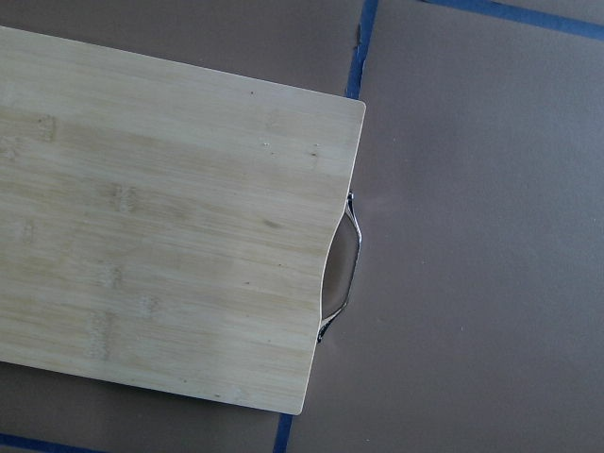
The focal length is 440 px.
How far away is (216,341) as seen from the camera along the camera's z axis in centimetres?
33.5

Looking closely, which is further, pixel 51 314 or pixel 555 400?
pixel 555 400

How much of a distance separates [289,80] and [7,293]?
10.53 inches

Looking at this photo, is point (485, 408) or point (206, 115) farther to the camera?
point (485, 408)

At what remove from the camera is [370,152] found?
1.091 ft

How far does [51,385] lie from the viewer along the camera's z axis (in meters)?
0.35

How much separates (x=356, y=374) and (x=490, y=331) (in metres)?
0.11

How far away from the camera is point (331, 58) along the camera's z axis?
0.32 metres

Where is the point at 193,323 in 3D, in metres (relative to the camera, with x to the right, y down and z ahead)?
(-0.083, 0.075, 0.333)

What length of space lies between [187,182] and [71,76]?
112 millimetres

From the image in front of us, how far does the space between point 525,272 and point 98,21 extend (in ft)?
1.24

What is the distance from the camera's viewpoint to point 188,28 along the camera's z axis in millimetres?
321

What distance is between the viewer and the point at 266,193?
1.059 feet

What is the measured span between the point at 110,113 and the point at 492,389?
366 mm

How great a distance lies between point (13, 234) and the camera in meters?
0.33

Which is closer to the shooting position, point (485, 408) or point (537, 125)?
point (537, 125)

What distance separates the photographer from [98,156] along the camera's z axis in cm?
31.8

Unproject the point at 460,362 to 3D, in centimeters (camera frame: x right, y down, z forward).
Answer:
(12.7, 11.1, 35.3)

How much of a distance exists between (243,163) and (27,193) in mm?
161

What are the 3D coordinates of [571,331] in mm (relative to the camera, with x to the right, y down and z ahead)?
(217, 86, 352)

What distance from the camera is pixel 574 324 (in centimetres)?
35.1
